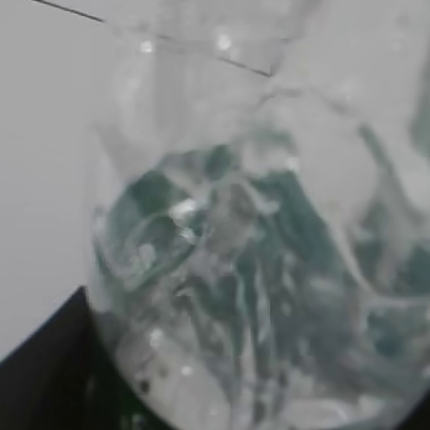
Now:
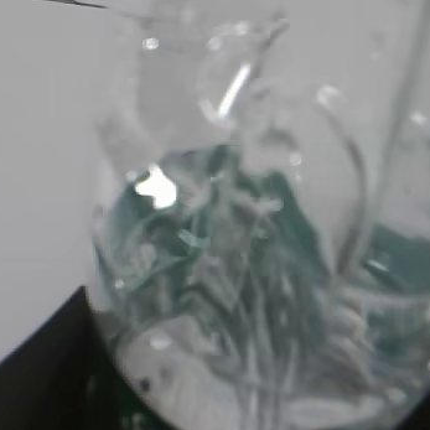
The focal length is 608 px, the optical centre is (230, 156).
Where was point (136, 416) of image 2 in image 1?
on the gripper
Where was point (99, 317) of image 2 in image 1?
on the gripper
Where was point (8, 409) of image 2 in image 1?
on the gripper
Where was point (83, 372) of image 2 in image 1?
on the gripper
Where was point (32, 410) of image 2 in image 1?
on the gripper
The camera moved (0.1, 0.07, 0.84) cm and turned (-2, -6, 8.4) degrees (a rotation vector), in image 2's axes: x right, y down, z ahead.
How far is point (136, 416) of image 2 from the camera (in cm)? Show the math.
In image 1: it moves with the camera, so can't triangulate
Depth: about 10.0 cm
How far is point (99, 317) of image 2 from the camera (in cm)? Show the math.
In image 1: it moves with the camera, so can't triangulate
Depth: about 10.1 cm
